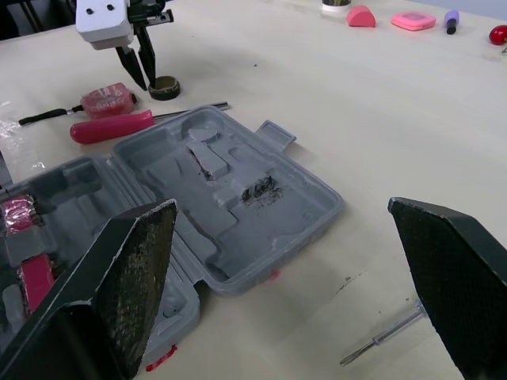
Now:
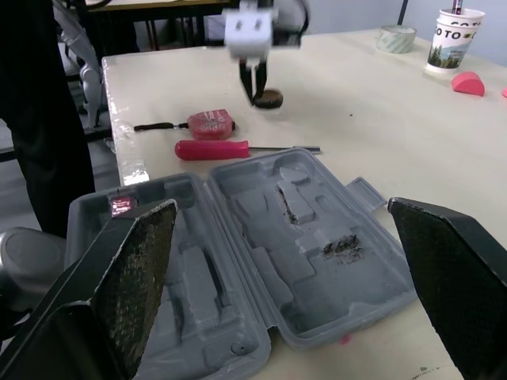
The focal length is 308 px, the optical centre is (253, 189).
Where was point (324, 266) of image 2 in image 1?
[246, 213]
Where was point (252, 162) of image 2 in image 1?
[157, 130]
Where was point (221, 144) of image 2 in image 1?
[121, 119]
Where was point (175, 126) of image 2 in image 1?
[68, 111]
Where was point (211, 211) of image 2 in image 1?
[120, 187]
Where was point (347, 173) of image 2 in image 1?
[254, 119]
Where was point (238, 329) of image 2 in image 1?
[168, 294]
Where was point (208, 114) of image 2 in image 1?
[103, 91]
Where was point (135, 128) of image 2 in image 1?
[21, 122]
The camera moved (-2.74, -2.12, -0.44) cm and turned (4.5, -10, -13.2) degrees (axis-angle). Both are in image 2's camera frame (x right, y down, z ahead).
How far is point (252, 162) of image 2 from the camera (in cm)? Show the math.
Match in image 1: (157, 130)
Lens distortion: small
Without the rotation = (157, 130) rotated by (-4.5, 10, 13.2) degrees = (226, 143)
Shift in x = 226 - 252 = -26 px
Pixels from centre = 226 - 253 = -27 px
Depth = (focal length * move right - pixels from centre * move ahead) / shift = (308 * (-2.74) - (-27) * (-0.44)) / (-26) = (-843.92 - 11.88) / (-26) = -855.8 / (-26) = 32.9 cm
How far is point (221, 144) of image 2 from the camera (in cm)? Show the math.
Match in image 1: (121, 119)
Lens distortion: small
Without the rotation = (121, 119) rotated by (-4.5, 10, 13.2) degrees = (197, 126)
Shift in x = 197 - 221 = -24 px
Pixels from centre = 197 - 253 = -56 px
Depth = (focal length * move right - pixels from centre * move ahead) / shift = (308 * (-2.74) - (-56) * (-0.44)) / (-24) = (-843.92 - 24.64) / (-24) = -868.56 / (-24) = 36.2 cm
